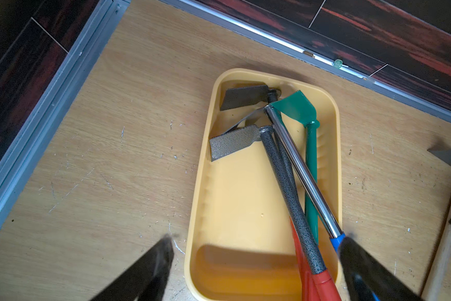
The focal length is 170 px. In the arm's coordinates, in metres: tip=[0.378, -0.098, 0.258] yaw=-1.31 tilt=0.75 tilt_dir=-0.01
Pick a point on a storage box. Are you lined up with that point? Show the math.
Storage box: pixel (239, 205)
Spot straight below the gripper: (220, 209)
Gap right in the image ≈ 0.035 m
Gap up in the image ≈ 0.005 m
Image right, in the arm's axes = (cos(yaw), sin(yaw)) = (cos(-1.31), sin(-1.31)) = (0.258, -0.966)
Image up, in the arm's axes = (-sin(yaw), cos(yaw)) = (0.966, 0.258)
Move = gap right × image right + gap up × image up = 0.035 × (0.258, -0.966) + 0.005 × (0.966, 0.258) = (0.014, -0.033) m
New position = tip + move = (0.378, -0.098) + (0.014, -0.033) = (0.392, -0.131) m
Distance to move = √(0.014² + (-0.033)²) = 0.036 m
Lined up (within 0.02 m)? 0.036 ≥ 0.02, so no
